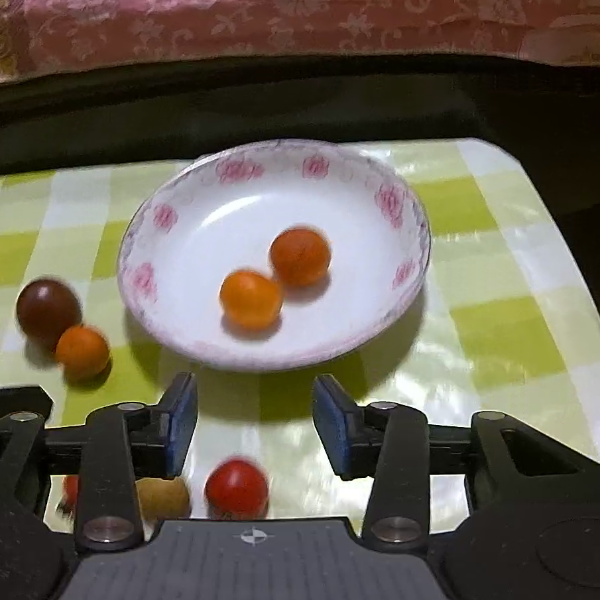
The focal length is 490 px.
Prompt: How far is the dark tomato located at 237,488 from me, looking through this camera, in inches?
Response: 7.6 in

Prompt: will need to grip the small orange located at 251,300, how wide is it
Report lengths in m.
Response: 0.034 m

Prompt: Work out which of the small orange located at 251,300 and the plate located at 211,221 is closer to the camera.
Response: the small orange

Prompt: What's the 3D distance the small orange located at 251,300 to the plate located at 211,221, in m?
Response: 0.093 m

